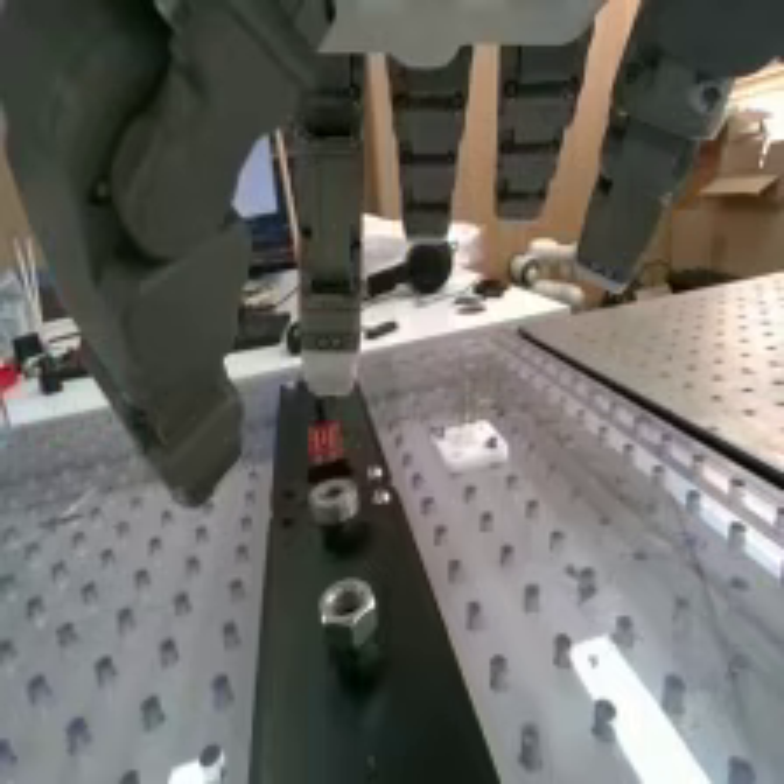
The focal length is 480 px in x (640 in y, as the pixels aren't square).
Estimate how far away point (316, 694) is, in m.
0.161
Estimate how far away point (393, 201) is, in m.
2.620
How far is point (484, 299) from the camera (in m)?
0.993
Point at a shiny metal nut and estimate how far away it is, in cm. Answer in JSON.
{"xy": [348, 607], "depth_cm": 17.1}
